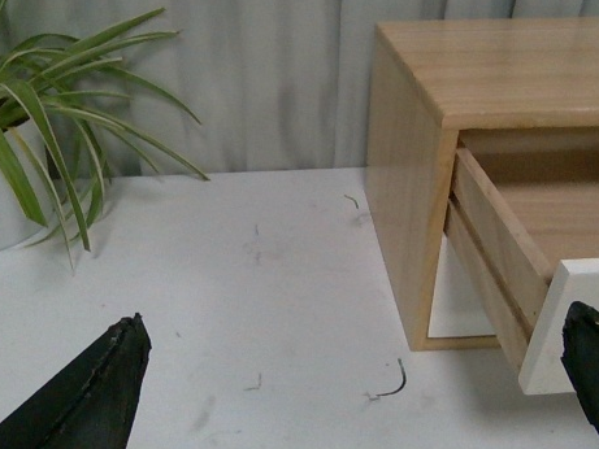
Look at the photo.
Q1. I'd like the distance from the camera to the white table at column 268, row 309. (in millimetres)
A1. Approximately 479 mm.

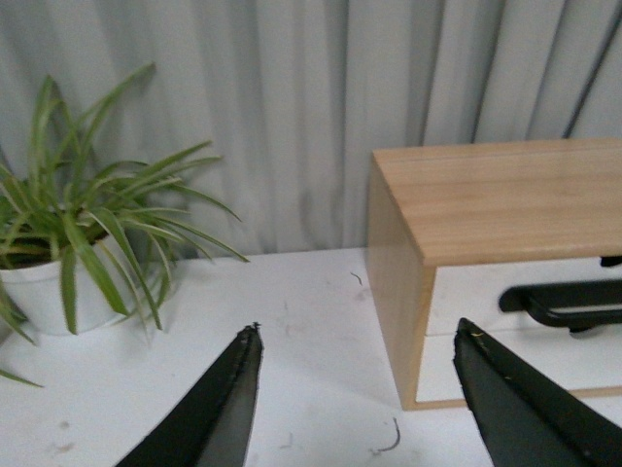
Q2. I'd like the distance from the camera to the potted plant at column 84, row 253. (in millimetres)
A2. Approximately 452 mm.

